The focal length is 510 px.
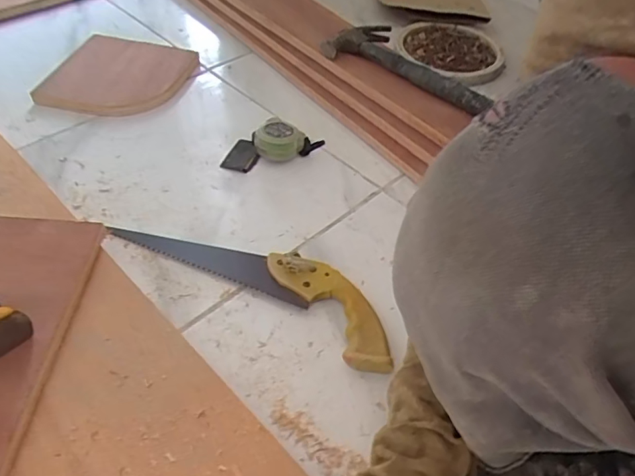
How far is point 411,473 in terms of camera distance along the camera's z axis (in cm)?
32.4

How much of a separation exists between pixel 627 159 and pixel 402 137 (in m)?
0.622

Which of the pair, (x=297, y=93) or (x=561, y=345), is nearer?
(x=561, y=345)

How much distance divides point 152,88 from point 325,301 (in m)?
0.468

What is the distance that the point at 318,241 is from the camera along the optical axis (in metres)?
0.653

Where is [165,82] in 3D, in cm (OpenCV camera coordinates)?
(-25.0, -25.5, 83.3)

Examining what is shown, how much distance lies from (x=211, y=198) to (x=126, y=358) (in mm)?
253

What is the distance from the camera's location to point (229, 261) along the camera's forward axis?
0.614 m

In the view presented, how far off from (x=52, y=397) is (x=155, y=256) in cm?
19.7

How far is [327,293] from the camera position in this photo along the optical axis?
585mm

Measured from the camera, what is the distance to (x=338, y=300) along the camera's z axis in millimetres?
583

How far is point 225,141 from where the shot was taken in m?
0.764

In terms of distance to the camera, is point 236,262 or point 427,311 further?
point 236,262

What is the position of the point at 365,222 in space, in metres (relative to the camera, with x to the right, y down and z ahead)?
(0.064, -0.021, 0.677)

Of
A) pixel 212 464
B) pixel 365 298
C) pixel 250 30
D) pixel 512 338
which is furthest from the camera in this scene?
pixel 250 30

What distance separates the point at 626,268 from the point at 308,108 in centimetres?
70.9

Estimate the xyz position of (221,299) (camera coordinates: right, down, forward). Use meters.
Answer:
(-0.111, 0.071, 0.586)

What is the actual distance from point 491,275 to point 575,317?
2.8 centimetres

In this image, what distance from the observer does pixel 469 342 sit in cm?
17.5

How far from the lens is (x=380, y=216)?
68.4 cm

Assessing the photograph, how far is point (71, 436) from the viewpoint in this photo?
0.457 meters

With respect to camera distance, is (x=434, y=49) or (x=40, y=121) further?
(x=434, y=49)

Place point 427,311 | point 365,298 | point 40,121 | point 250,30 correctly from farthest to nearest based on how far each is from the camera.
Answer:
point 250,30
point 40,121
point 365,298
point 427,311
